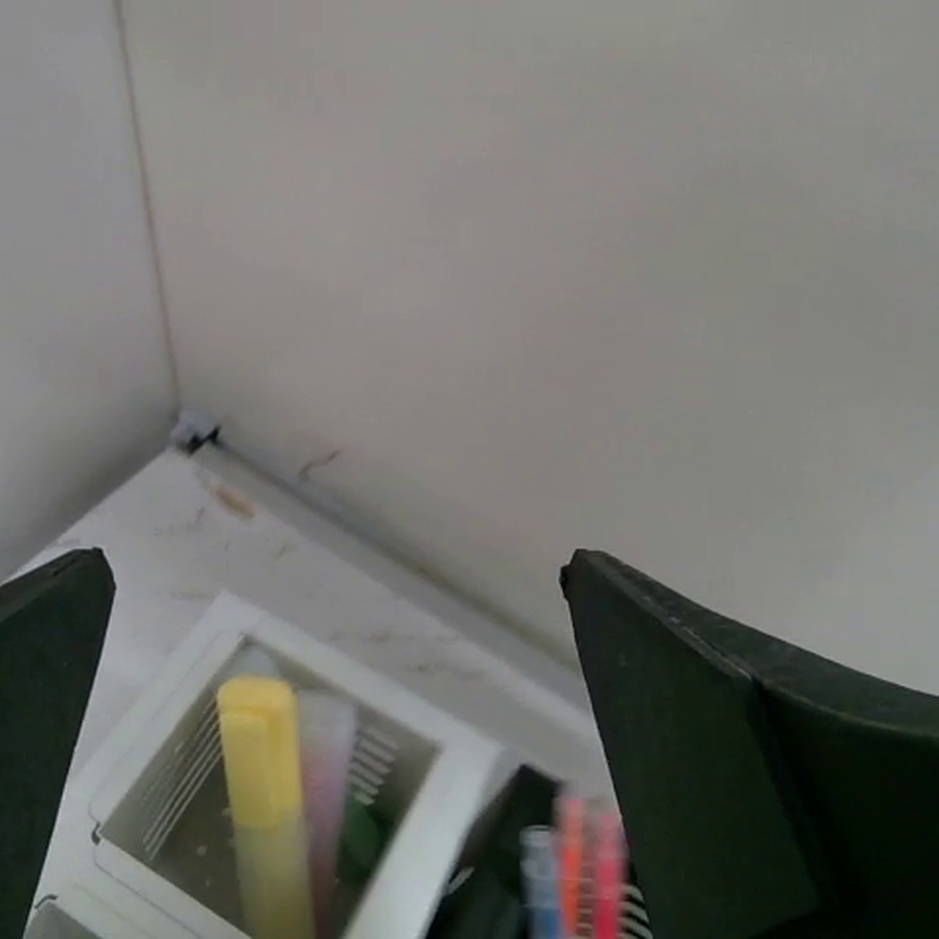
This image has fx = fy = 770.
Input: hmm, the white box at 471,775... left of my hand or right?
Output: right
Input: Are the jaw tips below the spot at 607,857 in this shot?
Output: no
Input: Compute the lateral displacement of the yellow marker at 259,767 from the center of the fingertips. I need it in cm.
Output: left: 2.7
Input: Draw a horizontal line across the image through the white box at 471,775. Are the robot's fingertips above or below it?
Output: above
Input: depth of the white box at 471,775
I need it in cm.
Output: 23.6
